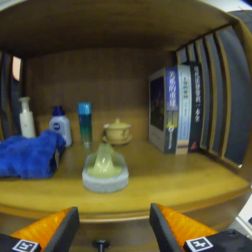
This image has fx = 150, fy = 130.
Input: closest to cam between the folded blue towel at 22,156 and the point at 90,141?
Output: The folded blue towel at 22,156
Input: The point at 123,88 vs the lidded cup at 117,131, which is nearer the lens?
Output: The lidded cup at 117,131
Input: Could you work out the distance between the folded blue towel at 22,156 and the lidded cup at 117,131 (centimeters)?
Output: 27.7 cm
Input: What's the distance to the point at 25,180 from the camera position (centimeters)?
Output: 22.6 cm
Input: Measure the straight-line distance from the point at 25,180 to the point at 150,51. (in centimeters)
Output: 58.6 cm
Input: What depth does the camera see the point at 91,59 at (centimeters)?
Output: 47.9 cm
Input: What's the depth of the point at 150,51 in this frame (centimeters)?
Output: 50.0 cm
Input: Please tell me the depth of the point at 112,131 as seen from the camera. (in centimeters)
Output: 44.5 cm
